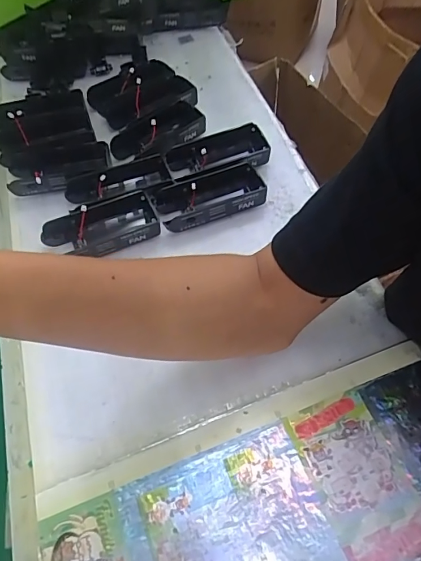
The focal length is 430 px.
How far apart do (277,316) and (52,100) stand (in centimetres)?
39.3

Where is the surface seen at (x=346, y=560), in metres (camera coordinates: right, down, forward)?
(0.090, 0.185, 0.285)

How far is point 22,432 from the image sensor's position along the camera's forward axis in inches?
13.53

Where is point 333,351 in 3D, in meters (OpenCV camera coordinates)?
(0.104, 0.060, 0.365)

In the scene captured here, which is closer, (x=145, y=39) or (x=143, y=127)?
(x=143, y=127)

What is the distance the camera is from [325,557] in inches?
11.26

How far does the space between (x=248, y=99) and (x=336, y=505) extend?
457 mm

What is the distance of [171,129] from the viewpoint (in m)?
0.507

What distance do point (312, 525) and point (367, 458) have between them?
2.47 inches

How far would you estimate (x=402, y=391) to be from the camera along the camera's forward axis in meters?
0.343

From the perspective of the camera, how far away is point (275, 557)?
286 millimetres

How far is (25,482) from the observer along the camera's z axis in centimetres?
32.4

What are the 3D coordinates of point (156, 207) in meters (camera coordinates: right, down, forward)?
(-0.055, -0.074, 0.439)

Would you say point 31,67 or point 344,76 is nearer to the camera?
point 31,67

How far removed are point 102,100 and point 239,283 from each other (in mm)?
348

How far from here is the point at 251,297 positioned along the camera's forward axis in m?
0.301

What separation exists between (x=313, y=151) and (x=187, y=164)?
49.0 centimetres

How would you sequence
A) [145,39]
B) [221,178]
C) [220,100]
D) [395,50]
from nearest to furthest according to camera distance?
[221,178] → [220,100] → [145,39] → [395,50]

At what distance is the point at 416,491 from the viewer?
30.5 centimetres

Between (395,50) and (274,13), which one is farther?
(274,13)

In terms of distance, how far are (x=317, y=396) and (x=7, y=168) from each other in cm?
39.6

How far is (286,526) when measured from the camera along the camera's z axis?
0.971 ft

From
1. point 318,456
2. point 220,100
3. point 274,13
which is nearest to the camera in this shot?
point 318,456
